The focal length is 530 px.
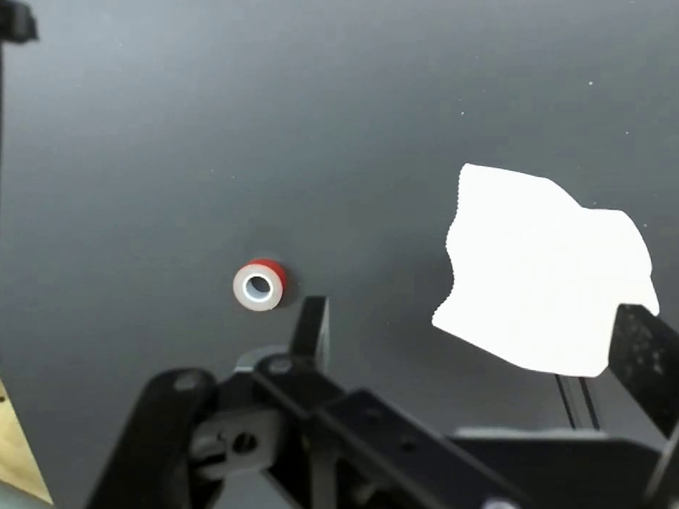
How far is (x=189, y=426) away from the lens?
9.7 centimetres

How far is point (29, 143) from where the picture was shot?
56.9 centimetres

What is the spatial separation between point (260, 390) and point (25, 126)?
56.9 cm

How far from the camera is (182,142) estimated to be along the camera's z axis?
54.9 centimetres

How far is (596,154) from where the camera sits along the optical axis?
1.650 ft

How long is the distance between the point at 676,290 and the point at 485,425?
252 mm

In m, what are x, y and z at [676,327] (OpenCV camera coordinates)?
(0.358, 0.077, 0.539)

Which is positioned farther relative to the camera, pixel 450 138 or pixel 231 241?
pixel 231 241

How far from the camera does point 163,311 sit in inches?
23.82

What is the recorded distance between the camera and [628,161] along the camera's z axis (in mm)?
501

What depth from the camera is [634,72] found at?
479 millimetres

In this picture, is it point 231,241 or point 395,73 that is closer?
point 395,73

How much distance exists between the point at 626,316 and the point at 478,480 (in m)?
0.108

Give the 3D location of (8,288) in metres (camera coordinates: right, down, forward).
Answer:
(-0.371, 0.038, 0.618)

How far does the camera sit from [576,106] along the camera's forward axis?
0.493 m

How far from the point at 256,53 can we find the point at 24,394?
488 mm

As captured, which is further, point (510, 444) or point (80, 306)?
point (80, 306)

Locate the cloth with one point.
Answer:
(543, 277)
